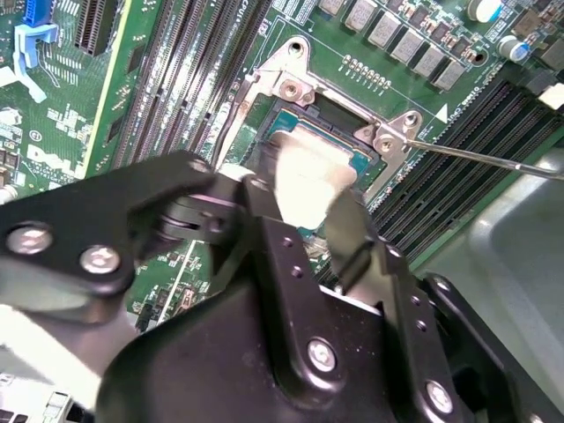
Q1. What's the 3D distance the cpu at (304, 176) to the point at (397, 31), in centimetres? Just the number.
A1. 6.4

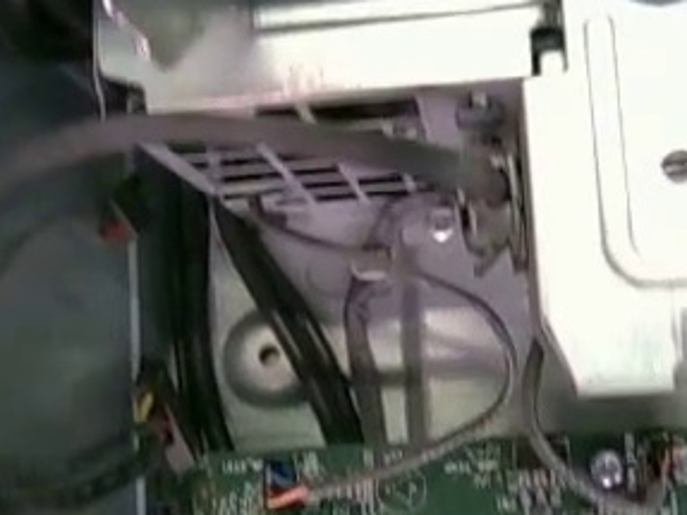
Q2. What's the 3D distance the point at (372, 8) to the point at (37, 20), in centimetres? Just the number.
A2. 5.9

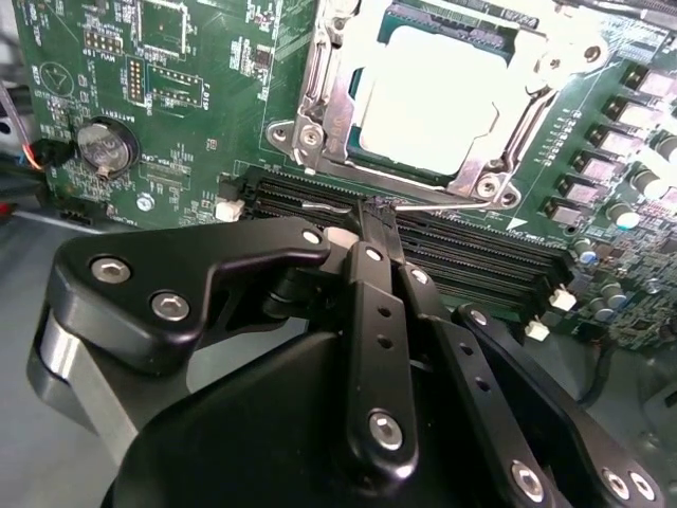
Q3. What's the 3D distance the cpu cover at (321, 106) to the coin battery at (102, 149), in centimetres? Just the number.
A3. 8.9

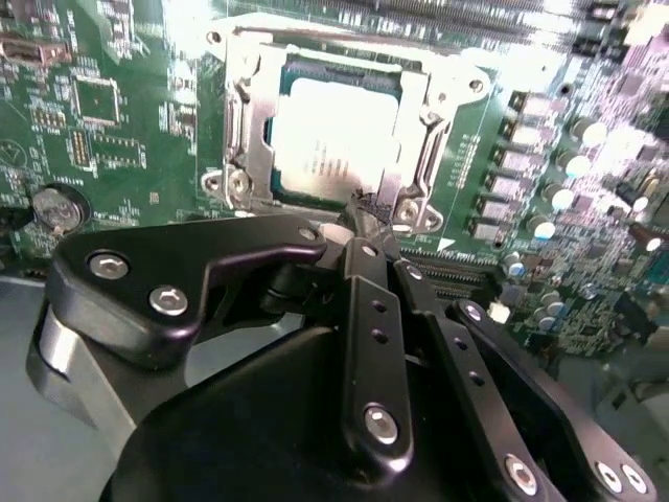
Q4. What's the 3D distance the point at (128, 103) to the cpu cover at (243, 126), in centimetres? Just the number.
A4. 4.6

